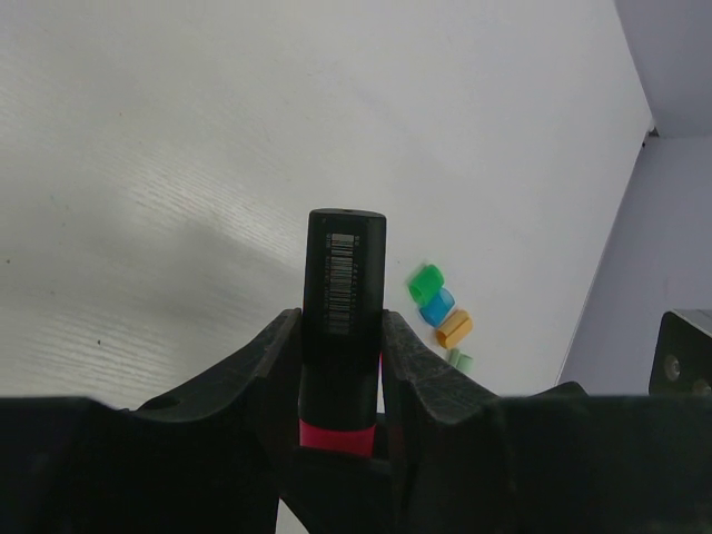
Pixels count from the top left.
Could you figure out which of the spot at x=556, y=443 and the spot at x=169, y=358 is farther away?
Answer: spot at x=169, y=358
Can you tell how far the spot at x=357, y=283 is from the camera? (in centimeters)
Answer: 13.8
Give the depth of the spot at x=172, y=125 relative to the camera. (in centimeters)
Answer: 23.7
Which is nearer to the camera, would you say: the spot at x=434, y=334 or the spot at x=386, y=105?
Answer: spot at x=386, y=105
In three-dimensional space, how far apart are the spot at x=434, y=334 and the spot at x=247, y=454? (in centimeters)
Answer: 37.0
